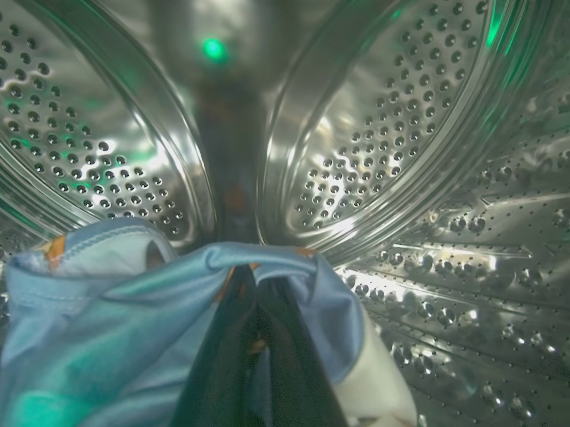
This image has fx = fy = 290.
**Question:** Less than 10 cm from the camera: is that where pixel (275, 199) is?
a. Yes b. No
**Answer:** b

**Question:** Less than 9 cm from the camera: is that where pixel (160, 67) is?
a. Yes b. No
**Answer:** b

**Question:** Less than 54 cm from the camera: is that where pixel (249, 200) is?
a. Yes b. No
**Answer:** a

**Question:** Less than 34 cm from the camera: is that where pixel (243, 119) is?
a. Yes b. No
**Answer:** a

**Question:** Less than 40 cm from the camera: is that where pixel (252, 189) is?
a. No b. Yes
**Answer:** b

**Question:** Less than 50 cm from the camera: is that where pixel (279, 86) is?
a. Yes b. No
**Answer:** a

